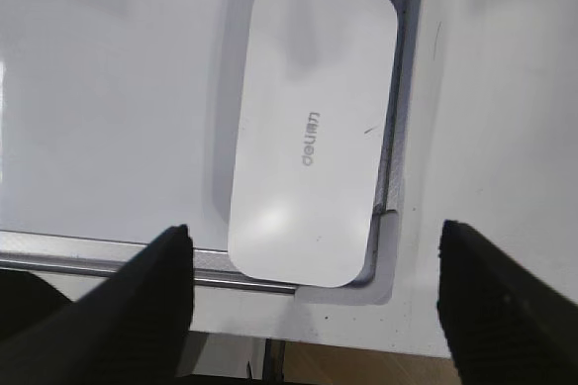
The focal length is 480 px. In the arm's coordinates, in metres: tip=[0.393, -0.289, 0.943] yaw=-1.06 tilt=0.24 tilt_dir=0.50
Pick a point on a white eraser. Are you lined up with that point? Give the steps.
White eraser: pixel (312, 143)
Spot straight below the gripper: (309, 174)
Gap right in the image ≈ 0.001 m
Gap up in the image ≈ 0.013 m
Image right, in the arm's axes = (cos(yaw), sin(yaw)) = (cos(-1.06), sin(-1.06)) = (0.489, -0.872)
Image up, in the arm's axes = (-sin(yaw), cos(yaw)) = (0.872, 0.489)
Move = gap right * image right + gap up * image up = 0.001 * (0.489, -0.872) + 0.013 * (0.872, 0.489) = (0.012, 0.005) m
Goal = tip + move = (0.393, -0.289) + (0.012, 0.005) = (0.405, -0.284) m
Length of the move = sqrt(0.012^2 + 0.005^2) = 0.013 m
Lined up (within 0.02 m)? 0.013 < 0.02, so yes
